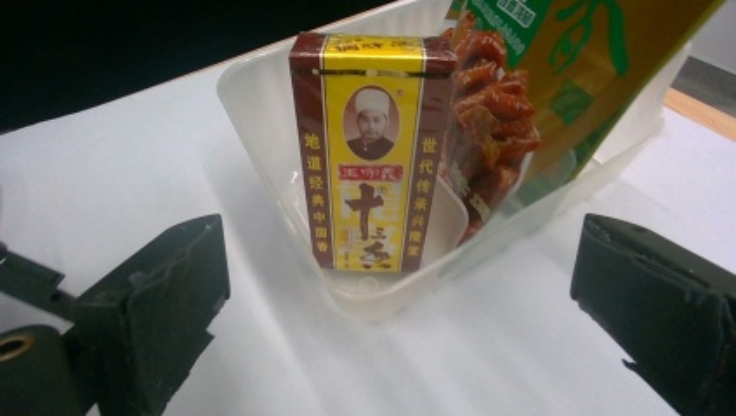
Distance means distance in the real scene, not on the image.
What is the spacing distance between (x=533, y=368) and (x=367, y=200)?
121 mm

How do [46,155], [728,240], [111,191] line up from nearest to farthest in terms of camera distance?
[728,240] < [111,191] < [46,155]

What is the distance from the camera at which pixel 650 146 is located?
0.280 meters

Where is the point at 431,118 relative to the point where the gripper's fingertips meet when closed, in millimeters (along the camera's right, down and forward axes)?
(16, -41, 33)

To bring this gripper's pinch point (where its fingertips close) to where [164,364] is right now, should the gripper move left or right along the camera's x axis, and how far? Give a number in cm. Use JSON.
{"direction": "left", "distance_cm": 4.4}

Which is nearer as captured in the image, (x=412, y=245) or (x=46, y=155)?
(x=412, y=245)

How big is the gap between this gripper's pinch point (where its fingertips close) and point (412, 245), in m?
0.085

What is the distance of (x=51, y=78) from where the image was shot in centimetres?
91.3

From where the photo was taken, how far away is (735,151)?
273mm

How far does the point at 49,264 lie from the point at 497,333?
0.918 ft

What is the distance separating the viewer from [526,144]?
15.9 centimetres

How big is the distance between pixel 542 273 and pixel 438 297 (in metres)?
0.064

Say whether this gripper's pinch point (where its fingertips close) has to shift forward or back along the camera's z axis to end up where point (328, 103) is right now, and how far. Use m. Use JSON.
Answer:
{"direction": "forward", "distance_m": 0.031}

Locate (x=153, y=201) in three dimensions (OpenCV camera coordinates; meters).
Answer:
(-0.155, -0.004, 0.273)

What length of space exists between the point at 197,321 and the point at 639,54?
14.7cm

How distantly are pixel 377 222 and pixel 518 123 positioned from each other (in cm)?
7.7

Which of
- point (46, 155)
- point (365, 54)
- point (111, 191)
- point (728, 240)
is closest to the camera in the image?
point (365, 54)

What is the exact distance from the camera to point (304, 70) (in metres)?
0.135

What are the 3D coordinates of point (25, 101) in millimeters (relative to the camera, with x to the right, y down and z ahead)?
(-843, -262, 924)

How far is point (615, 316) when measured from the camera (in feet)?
0.247

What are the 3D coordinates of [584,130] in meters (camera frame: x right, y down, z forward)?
(0.078, -0.028, 0.135)

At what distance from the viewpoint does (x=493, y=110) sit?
17.6 centimetres

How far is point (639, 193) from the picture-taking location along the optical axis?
0.254 m

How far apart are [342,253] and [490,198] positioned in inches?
3.16

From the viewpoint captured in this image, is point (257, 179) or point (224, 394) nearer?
point (224, 394)

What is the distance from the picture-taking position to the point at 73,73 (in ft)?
3.037

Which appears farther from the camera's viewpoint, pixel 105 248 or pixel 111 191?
pixel 111 191
